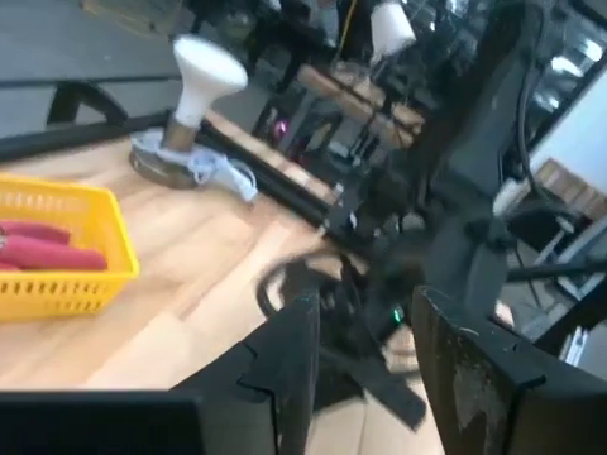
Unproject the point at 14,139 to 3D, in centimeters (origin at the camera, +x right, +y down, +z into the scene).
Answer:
(-31.1, -9.5, 46.3)

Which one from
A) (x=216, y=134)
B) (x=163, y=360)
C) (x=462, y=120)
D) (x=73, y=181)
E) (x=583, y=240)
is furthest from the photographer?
(x=583, y=240)

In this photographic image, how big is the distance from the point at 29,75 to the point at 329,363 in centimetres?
275.7

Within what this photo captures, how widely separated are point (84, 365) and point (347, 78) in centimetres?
199.4

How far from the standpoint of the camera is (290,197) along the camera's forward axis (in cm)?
68.5

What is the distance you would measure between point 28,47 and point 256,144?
2.587 metres

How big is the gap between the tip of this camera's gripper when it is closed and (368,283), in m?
0.236

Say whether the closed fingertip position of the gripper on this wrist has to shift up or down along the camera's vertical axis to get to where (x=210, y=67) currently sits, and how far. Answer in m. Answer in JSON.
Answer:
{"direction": "up", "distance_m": 0.212}

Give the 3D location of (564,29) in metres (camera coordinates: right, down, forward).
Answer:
(0.274, -0.208, 0.408)

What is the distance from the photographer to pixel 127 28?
12.685ft

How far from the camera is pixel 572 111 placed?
3.565 m

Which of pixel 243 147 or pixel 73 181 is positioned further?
pixel 243 147

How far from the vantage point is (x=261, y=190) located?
0.686 metres

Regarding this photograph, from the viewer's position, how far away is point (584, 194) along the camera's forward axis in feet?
12.282

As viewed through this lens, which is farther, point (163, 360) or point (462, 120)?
point (462, 120)

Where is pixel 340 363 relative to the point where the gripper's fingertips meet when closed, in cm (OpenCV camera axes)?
(1.1, 8.3, 20.0)

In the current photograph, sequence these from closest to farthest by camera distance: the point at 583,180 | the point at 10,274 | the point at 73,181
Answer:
the point at 10,274, the point at 73,181, the point at 583,180

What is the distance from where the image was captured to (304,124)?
2.088 metres

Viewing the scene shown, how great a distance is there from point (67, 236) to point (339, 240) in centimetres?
39.3

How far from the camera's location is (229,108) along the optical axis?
3.391m

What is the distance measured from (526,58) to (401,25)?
6.924 feet

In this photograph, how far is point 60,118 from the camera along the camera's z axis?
1.935 feet

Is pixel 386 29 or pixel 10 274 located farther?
pixel 386 29

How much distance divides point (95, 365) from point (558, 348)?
0.651 metres

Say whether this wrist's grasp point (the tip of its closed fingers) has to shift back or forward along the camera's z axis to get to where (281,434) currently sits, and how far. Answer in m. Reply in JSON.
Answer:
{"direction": "back", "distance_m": 0.049}

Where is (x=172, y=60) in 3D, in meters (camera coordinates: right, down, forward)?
(-1.184, -1.525, 3.818)

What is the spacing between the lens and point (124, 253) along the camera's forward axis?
35.0 cm
